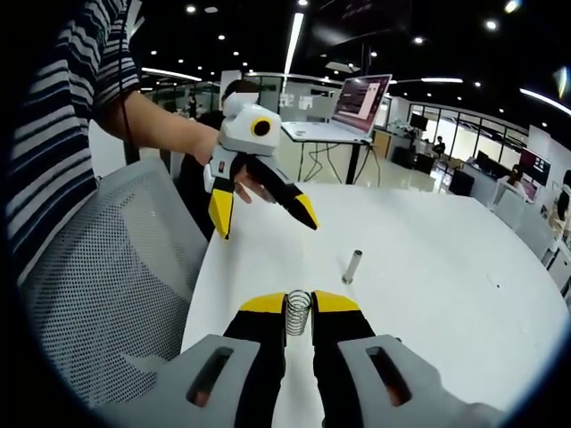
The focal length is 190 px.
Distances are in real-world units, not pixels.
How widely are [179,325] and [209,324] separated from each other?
2.22 inches

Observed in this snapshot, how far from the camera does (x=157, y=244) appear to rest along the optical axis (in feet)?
0.656

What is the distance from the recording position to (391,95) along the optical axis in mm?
4545

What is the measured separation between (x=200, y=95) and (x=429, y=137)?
6721 mm

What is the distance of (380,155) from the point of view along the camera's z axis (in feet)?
14.118

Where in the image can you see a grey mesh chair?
(108, 268)

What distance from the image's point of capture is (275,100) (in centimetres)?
477.4

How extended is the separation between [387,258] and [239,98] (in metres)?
0.349

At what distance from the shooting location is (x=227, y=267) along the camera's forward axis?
25.9 cm

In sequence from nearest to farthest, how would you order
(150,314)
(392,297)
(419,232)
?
(150,314), (392,297), (419,232)

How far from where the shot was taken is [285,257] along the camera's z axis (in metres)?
0.293

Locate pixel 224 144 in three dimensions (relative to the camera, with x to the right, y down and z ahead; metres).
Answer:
(-0.089, -0.085, 0.223)

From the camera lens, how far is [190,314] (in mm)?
182

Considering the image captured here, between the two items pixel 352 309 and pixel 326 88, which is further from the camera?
pixel 326 88

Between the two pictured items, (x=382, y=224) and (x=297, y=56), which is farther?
(x=297, y=56)

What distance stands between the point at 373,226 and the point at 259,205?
26.3cm

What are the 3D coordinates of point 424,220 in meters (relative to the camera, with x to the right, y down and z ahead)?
(0.365, 0.028, 0.437)

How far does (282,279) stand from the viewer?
254 millimetres
